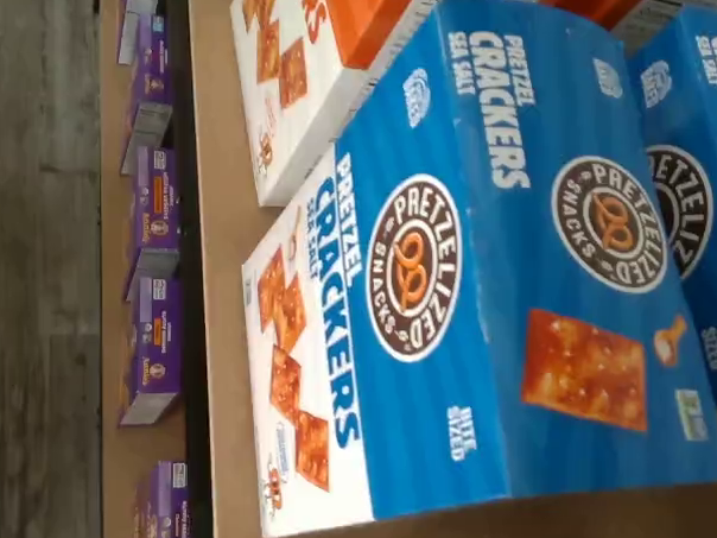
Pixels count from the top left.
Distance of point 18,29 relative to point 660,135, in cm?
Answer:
122.3
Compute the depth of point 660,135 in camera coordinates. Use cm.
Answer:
26.6
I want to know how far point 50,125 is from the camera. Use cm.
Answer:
116.8
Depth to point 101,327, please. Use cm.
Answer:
103.3
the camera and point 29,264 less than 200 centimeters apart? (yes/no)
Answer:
Yes
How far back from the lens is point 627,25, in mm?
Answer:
322
